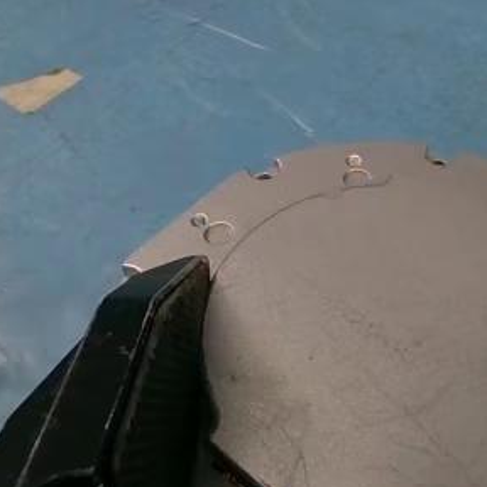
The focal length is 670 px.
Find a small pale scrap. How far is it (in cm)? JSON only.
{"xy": [34, 93], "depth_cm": 26.5}
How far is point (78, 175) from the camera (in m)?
0.230
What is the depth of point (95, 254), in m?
0.204
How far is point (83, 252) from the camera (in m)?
0.206
